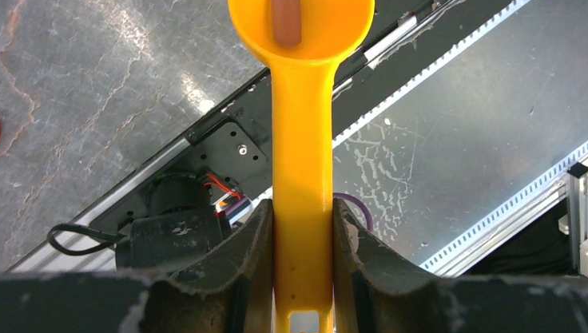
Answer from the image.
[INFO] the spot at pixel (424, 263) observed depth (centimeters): 63
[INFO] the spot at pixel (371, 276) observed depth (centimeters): 7
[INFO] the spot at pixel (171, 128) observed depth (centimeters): 35
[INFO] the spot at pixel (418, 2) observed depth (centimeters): 36
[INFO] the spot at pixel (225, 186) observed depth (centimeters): 40
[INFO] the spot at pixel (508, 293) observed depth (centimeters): 3
